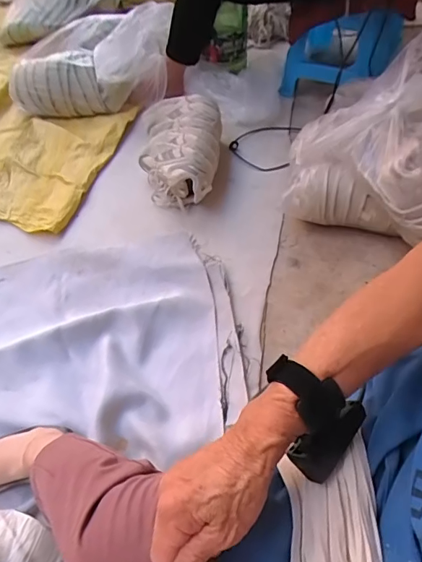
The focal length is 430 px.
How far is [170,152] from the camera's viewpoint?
1072 millimetres

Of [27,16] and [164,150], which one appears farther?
[27,16]

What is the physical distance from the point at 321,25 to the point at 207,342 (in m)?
1.032

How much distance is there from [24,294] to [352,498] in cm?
84.5

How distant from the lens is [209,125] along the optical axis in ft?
3.671

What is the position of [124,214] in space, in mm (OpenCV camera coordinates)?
(-220, -168, 1104)

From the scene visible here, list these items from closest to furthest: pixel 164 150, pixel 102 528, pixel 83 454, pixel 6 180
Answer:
pixel 102 528 → pixel 83 454 → pixel 164 150 → pixel 6 180

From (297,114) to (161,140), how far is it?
57.2 cm

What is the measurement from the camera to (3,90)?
1566mm

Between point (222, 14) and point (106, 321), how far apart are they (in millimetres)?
1084

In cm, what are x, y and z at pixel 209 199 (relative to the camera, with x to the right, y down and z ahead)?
(-0.3, -21.1, 112.9)

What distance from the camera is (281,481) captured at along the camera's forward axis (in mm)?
364

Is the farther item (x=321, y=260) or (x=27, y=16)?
(x=27, y=16)

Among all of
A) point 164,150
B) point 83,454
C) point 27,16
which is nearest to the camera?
point 83,454

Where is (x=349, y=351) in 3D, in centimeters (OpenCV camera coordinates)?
(10.1, 5.2, 31.8)

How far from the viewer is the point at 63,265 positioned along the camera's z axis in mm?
1005

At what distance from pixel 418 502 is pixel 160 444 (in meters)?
0.520

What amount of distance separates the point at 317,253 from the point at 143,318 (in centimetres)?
44.0

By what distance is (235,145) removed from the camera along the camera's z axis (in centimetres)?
127.4

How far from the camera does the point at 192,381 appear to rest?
32.61 inches

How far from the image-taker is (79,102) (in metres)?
1.378

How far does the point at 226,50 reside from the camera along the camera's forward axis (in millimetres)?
1371

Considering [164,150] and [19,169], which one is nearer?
[164,150]
